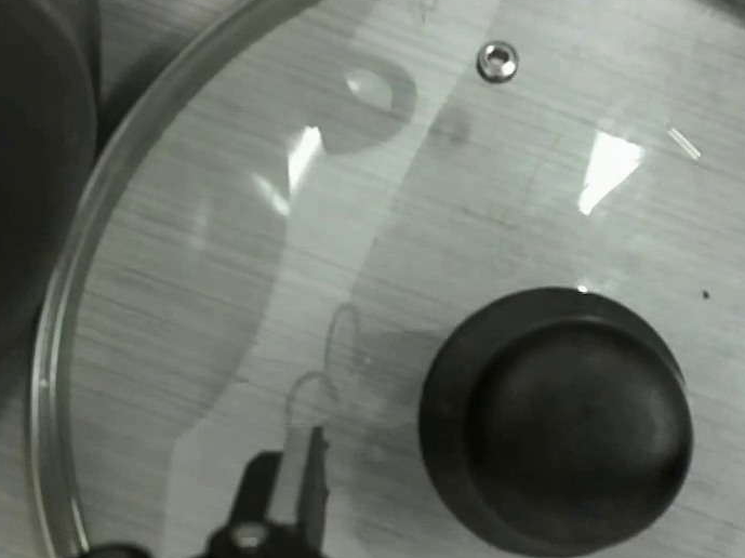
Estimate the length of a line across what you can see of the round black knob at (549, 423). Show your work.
Physical span ≈ 6.0 cm
Edges: (422, 450), (684, 395)
Span in the image = √((684 - 422)² + (450 - 395)²) = 268 px
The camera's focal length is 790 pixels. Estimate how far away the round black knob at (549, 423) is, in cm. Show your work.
Distance from the camera = focal length · physical span / span in the image = 790 · 6.0 / 268 = 17.7 cm
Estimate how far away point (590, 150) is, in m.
0.21
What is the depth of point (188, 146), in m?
0.21
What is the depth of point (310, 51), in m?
0.21
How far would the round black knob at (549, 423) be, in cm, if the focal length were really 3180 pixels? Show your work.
Distance from the camera = focal length · physical span / span in the image = 3180 · 6.0 / 268 = 71.2 cm
